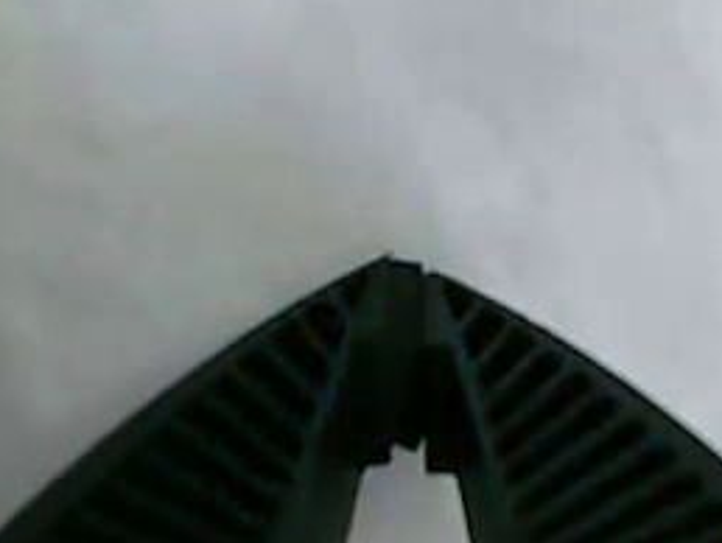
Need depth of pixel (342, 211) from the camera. 141 mm.
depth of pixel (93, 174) 144 mm.
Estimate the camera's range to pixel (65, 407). 153 mm.
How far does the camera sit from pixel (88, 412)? 153 mm.
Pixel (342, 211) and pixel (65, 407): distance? 40 mm.
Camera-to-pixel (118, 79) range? 140 mm.
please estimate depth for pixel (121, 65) 140 mm.
